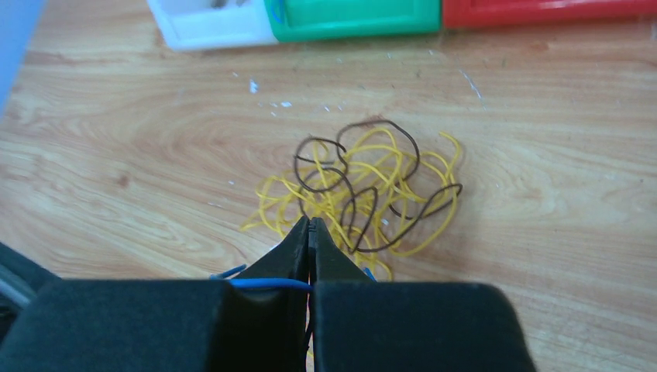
> Looking at this photo, is the surface at (x=428, y=259) or the surface at (x=104, y=99) farther from where the picture was taken?
surface at (x=104, y=99)
> Compare the depth of the surface at (x=418, y=59) and the surface at (x=182, y=91); which is closer to the camera?
surface at (x=418, y=59)
> Q: distance between the surface at (x=473, y=33) and the surface at (x=182, y=91), in centimetres? A rough figure will do. Number only.
27
> For this image, determine the depth of the surface at (x=473, y=33). Report lengths in centimetres. A rough figure will do. Number only.
22
> Figure out whether the surface at (x=382, y=62) or the surface at (x=529, y=142) is nearer the camera.
surface at (x=529, y=142)
